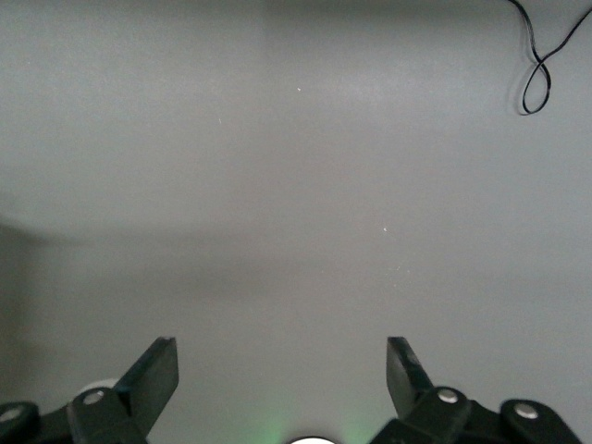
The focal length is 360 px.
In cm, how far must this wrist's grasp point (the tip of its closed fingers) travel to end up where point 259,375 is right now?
54.5

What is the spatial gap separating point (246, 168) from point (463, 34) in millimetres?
374

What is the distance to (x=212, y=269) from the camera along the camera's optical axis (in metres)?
0.61

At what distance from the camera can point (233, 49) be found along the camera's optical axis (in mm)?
517

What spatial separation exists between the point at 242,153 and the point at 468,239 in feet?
1.29

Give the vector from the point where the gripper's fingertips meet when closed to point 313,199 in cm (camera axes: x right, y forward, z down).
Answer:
(3.4, 41.0, -9.8)

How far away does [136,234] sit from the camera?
590 millimetres

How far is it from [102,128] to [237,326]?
0.39 meters

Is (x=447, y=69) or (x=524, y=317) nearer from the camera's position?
(x=447, y=69)

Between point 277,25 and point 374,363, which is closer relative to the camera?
point 277,25

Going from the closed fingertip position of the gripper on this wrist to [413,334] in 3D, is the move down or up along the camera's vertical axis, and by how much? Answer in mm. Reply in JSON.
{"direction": "down", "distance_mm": 139}

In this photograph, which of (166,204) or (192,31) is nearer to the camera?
(192,31)

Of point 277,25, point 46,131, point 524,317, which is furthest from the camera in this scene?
point 524,317

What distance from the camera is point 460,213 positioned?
1.903ft

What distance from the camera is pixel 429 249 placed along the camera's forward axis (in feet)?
1.96

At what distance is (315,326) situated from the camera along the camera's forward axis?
0.63m

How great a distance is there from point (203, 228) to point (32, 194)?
0.914 ft

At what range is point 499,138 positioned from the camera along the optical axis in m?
0.55

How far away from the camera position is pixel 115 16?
506 millimetres

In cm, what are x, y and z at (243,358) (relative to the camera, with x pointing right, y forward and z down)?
(-10.0, 65.0, 24.6)

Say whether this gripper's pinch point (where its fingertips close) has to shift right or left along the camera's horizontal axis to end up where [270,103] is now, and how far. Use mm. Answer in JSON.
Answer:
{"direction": "left", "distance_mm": 31}

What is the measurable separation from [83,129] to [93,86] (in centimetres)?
6.6

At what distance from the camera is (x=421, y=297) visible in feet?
2.03

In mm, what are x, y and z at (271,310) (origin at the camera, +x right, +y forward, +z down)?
(-47, 625, 152)

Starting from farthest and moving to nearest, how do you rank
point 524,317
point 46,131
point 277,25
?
point 524,317, point 46,131, point 277,25

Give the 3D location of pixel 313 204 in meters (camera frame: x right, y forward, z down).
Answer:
(0.023, 0.577, -0.030)

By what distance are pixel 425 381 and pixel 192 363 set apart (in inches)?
24.43
